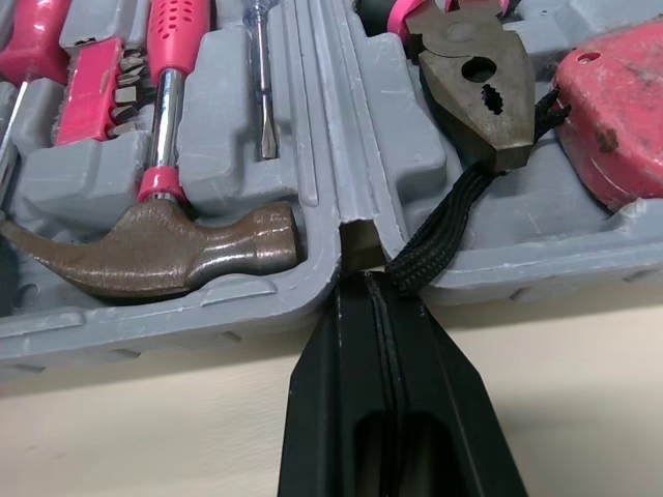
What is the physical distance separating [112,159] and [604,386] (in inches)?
5.16

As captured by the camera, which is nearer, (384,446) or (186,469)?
(384,446)

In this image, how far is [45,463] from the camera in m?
0.088

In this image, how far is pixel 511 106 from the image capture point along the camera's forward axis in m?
0.095

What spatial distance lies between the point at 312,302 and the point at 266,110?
0.211ft

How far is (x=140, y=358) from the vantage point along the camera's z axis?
94mm

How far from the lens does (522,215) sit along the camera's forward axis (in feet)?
0.304

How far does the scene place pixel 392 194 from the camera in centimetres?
9.1

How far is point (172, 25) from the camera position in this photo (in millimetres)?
133

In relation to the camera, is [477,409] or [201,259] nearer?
[477,409]

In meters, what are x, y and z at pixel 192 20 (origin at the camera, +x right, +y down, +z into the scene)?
(-0.047, -0.079, 0.135)

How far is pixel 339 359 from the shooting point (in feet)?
0.223

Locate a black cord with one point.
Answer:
(444, 233)

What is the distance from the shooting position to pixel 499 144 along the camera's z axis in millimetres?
91

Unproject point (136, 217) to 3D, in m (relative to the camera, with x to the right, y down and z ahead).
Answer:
(-0.047, -0.008, 0.098)

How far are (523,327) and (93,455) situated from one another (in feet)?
0.320

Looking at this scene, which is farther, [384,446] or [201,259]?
[201,259]

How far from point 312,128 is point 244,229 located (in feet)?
0.112
